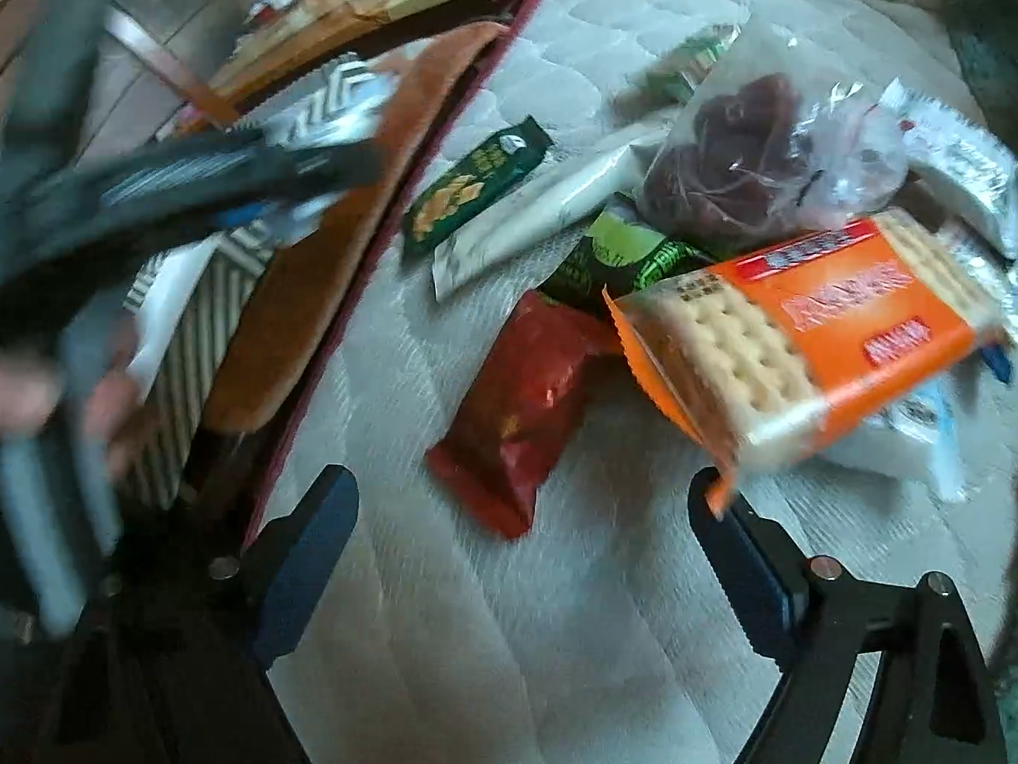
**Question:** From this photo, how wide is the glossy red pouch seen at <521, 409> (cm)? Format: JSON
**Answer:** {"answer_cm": 4}

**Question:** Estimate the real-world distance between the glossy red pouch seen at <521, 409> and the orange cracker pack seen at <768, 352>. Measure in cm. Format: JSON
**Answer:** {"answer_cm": 7}

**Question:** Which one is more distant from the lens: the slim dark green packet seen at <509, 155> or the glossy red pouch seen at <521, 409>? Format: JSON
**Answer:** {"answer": "slim dark green packet"}

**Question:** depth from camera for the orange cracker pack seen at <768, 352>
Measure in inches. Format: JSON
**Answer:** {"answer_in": 4}

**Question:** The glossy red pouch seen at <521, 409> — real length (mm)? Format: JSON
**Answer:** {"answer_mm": 77}

